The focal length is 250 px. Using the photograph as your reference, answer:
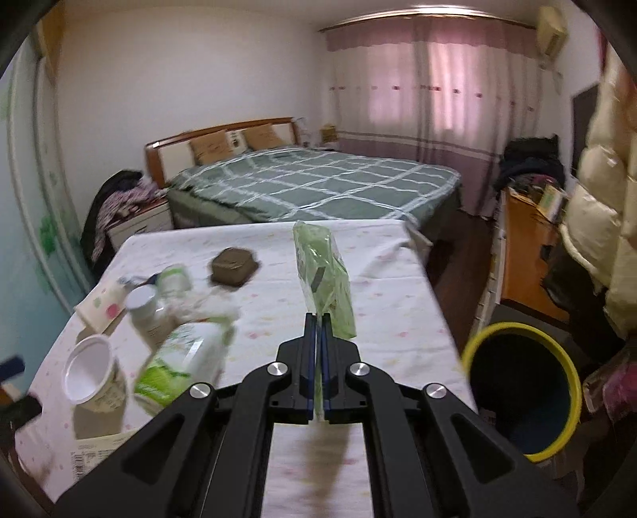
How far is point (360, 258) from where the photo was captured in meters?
0.375

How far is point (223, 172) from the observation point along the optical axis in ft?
6.172

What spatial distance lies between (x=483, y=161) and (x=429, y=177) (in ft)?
4.004

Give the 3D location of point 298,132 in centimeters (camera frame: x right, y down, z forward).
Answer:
(-22.8, -171.6, 294.3)

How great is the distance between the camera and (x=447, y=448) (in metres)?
0.041

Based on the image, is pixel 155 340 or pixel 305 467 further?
pixel 155 340

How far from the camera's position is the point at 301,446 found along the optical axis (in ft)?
0.521

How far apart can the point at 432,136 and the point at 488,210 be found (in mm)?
1077

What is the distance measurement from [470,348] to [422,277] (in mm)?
130

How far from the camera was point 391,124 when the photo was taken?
104.33 inches

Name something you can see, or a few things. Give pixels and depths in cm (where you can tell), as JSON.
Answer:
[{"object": "yellow-rimmed bin", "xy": [522, 389]}, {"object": "crinkled green plastic bag", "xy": [325, 275], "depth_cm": 13.0}]

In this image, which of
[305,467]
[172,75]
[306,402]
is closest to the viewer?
[306,402]

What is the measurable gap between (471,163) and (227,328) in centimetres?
286.5

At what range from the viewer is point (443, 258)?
1.816 meters

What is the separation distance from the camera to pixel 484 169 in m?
2.058

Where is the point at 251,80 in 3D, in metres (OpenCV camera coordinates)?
(-0.750, -2.125, 2.235)

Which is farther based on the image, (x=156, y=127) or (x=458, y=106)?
(x=458, y=106)

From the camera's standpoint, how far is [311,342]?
0.319 feet
